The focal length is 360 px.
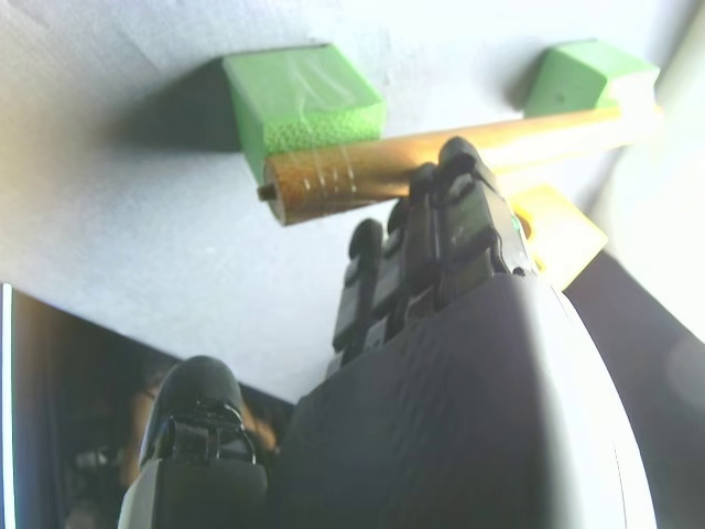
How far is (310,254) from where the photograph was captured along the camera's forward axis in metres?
0.30

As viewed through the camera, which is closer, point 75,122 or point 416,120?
point 75,122

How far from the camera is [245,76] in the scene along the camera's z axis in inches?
5.99

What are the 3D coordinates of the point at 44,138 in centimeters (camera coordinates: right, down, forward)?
(-15.6, -6.7, 16.7)

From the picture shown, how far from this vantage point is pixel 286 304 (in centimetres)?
33.3

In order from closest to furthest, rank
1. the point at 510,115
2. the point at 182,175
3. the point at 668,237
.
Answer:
the point at 182,175 → the point at 510,115 → the point at 668,237

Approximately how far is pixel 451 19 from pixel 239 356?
12.78 inches

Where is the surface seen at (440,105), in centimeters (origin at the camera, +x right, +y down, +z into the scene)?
(4.5, -12.6, 26.0)

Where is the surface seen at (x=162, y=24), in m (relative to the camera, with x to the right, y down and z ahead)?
(-0.096, -0.115, 0.159)

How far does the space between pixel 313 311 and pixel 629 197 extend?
40.4 centimetres

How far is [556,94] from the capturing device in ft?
0.90

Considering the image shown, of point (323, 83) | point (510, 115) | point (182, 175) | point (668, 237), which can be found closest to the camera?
point (323, 83)

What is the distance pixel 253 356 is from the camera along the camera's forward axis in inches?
14.47

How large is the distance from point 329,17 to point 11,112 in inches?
6.09

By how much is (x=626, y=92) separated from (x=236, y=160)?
26.9 centimetres

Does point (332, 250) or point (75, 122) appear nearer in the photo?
point (75, 122)

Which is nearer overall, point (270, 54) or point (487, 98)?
point (270, 54)

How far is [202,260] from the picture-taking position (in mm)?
254

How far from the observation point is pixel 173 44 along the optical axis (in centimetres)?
16.5

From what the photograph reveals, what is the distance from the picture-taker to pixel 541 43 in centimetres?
26.6

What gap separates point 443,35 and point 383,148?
0.13m

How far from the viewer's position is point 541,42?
26.5 centimetres

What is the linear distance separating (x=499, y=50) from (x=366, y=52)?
0.10 meters
